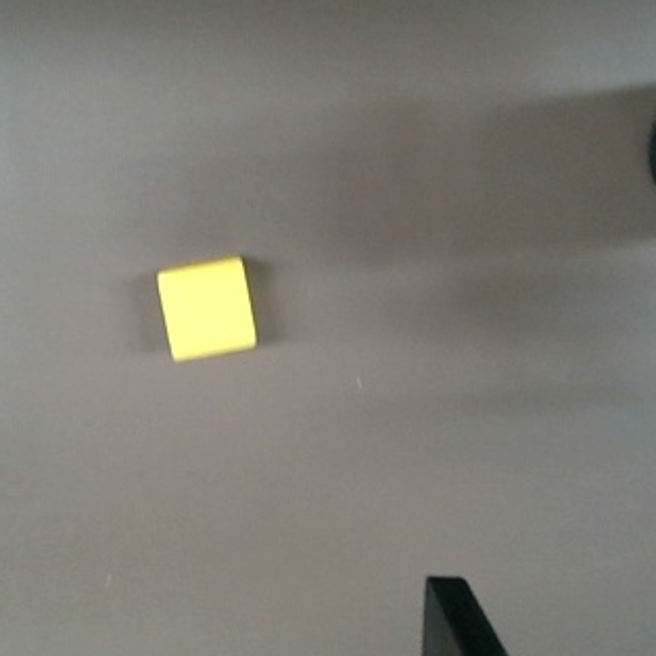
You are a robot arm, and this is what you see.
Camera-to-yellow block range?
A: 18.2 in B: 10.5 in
A: 18.2 in
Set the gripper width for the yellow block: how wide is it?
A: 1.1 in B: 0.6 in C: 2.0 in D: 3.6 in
C: 2.0 in
